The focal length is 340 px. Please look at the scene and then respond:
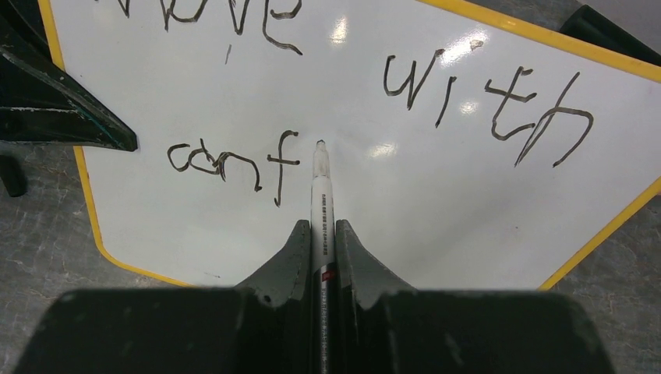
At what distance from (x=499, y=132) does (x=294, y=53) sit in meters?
0.116

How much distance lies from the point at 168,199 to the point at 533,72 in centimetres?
24.2

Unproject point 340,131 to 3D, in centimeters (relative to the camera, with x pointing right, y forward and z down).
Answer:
(0.7, 19.4, -3.3)

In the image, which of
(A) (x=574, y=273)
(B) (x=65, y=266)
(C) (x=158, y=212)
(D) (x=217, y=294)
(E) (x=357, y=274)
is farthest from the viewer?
(A) (x=574, y=273)

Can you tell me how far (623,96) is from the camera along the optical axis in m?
0.160

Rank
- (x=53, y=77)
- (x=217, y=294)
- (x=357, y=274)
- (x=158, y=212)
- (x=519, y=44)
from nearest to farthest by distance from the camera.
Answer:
(x=217, y=294) < (x=357, y=274) < (x=519, y=44) < (x=53, y=77) < (x=158, y=212)

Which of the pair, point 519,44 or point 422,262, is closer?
point 519,44

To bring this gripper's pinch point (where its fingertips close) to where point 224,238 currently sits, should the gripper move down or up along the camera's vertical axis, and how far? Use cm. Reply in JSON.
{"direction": "down", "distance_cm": 2.1}

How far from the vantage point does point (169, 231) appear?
0.877ft

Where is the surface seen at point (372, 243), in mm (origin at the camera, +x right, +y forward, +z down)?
(31, 240, 39)

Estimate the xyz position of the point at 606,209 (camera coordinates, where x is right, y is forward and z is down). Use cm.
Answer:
(16.3, 19.5, 1.2)

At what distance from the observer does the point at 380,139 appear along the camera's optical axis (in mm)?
192

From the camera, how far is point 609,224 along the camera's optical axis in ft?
0.657

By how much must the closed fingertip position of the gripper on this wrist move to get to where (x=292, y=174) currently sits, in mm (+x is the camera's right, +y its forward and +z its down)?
(-22, 67, -26)

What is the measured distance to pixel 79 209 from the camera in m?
0.324

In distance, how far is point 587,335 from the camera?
32mm

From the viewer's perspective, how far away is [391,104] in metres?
0.180

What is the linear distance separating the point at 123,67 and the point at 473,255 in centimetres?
25.0

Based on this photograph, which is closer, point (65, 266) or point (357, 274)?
point (357, 274)

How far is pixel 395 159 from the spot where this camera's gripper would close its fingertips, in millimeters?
72

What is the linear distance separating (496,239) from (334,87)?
5.70 inches

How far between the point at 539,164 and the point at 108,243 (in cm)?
32.9

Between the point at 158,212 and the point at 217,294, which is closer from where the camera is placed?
the point at 217,294

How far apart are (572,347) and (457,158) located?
0.173 metres

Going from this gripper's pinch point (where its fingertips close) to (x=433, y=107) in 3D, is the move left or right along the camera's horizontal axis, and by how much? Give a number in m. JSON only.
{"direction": "right", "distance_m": 0.056}

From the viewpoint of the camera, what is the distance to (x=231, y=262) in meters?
0.278

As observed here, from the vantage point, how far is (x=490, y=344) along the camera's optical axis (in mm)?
29
